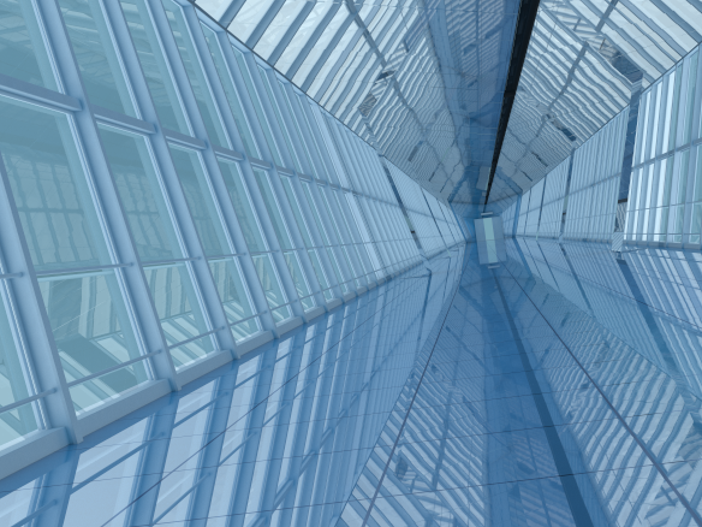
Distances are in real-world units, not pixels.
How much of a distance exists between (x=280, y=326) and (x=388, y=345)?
3.41 m

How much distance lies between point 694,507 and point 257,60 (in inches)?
663

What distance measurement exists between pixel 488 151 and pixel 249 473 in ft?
109

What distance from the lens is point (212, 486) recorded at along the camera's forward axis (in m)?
4.75

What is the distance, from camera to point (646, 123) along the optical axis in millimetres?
25952

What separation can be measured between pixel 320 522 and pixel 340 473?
75cm

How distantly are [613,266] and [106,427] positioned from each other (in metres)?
13.6

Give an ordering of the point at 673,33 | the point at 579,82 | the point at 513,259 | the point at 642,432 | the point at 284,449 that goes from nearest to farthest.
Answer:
the point at 642,432
the point at 284,449
the point at 673,33
the point at 579,82
the point at 513,259

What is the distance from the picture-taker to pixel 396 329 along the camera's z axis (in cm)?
1151

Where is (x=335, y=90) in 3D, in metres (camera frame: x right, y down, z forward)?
(-0.38, -3.77, 23.41)

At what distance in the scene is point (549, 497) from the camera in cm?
378

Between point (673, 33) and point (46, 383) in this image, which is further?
point (673, 33)

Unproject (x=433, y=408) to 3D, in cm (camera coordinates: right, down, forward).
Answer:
(45, 72, 596)

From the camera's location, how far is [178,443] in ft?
19.6

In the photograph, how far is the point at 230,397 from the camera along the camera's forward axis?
761 cm

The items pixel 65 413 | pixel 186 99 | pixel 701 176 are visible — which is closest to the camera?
pixel 65 413

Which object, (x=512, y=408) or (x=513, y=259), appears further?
(x=513, y=259)

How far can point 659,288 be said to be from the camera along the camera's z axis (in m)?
12.4

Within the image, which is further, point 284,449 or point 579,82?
point 579,82

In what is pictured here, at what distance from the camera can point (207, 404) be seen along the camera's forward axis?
739 centimetres

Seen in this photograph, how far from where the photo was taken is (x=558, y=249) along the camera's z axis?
35.8 m

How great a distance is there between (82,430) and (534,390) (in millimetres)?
2646

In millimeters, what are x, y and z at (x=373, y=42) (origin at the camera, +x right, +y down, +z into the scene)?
(329, -3444, 16517)
